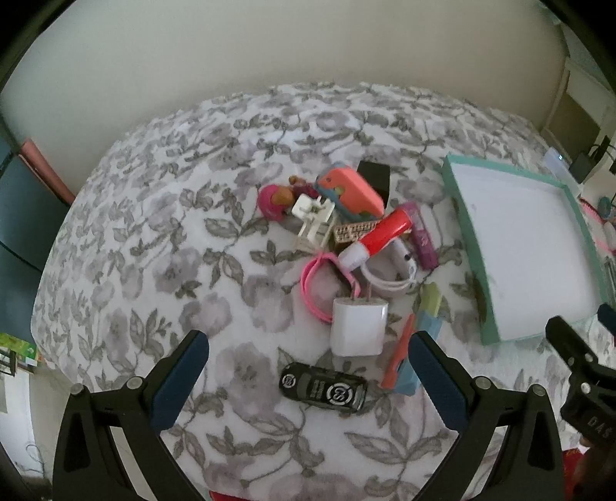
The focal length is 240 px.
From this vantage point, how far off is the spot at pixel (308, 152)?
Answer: 31.0 cm
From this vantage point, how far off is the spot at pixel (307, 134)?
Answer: 32.8 cm
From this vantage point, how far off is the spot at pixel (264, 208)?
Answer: 24.3 cm
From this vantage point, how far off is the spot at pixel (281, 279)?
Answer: 23.3 cm
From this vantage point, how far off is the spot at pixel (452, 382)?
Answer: 6.4 cm
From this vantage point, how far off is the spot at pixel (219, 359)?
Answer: 20.5 cm
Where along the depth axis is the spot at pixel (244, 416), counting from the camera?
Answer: 17.8 cm
